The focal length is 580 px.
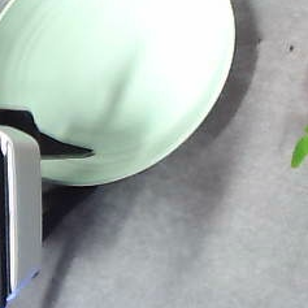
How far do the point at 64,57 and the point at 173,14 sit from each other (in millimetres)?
93

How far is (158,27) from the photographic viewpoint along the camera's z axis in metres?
0.443

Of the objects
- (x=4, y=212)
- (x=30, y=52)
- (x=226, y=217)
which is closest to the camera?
(x=4, y=212)

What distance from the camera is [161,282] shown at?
0.379 m

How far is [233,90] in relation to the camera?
0.405m

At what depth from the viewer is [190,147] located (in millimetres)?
402

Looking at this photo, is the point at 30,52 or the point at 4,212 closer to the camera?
the point at 4,212

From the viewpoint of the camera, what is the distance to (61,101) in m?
0.451

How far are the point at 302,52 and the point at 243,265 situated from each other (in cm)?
15.0

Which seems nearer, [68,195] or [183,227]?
[183,227]

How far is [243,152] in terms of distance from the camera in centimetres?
38.7

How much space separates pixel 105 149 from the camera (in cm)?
42.5

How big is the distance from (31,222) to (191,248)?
0.516 ft

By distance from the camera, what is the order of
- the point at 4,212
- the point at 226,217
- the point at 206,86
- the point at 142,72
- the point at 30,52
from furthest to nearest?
the point at 30,52 → the point at 142,72 → the point at 206,86 → the point at 226,217 → the point at 4,212

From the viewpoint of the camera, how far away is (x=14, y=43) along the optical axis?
48.3cm

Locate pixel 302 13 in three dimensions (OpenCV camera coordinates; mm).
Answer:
(105, -100, 405)

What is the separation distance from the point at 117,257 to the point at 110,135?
8.8 cm

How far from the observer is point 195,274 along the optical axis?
0.373 metres

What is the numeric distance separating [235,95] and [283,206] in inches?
3.37

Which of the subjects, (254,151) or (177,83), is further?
(177,83)

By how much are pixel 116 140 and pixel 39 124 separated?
6.7 centimetres

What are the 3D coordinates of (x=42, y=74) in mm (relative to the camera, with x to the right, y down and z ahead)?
(-88, -63, 467)

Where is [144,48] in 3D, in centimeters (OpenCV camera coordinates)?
(-0.7, -8.0, 44.0)
